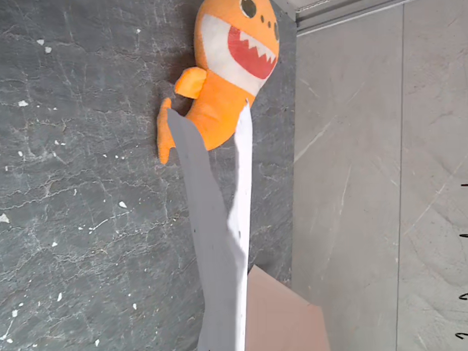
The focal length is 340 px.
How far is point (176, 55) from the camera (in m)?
0.41
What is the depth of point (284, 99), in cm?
63.9
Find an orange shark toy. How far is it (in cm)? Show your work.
Pixel: (236, 28)
Endpoints: (195, 47), (271, 71)
Size in the image = sqrt((271 - 195)^2 + (71 - 47)^2) = 80 px
Actual size: about 9.6 cm
Distance from the camera = focal length * actual size / size in the image = 340 * 9.6 / 80 = 40.8 cm
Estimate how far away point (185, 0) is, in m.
0.42
